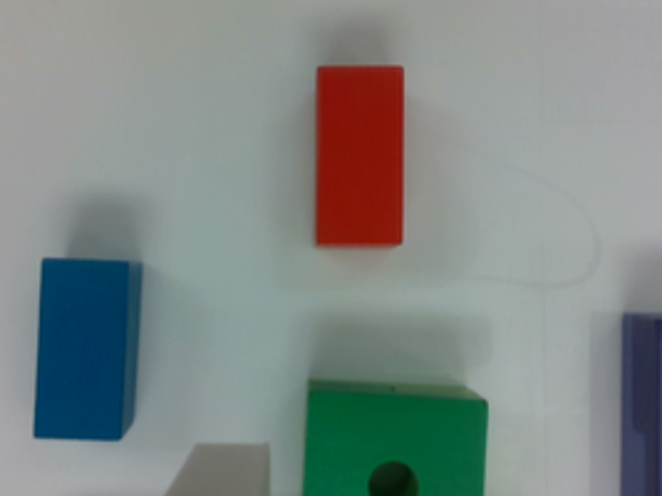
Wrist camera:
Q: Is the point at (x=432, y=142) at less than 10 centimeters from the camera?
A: Nope
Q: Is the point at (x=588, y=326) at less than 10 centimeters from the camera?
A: Nope
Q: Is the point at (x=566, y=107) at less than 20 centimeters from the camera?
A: Nope
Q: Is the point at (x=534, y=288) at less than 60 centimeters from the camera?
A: Yep
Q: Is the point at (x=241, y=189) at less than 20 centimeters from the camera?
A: Nope
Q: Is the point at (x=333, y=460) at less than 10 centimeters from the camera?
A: Nope
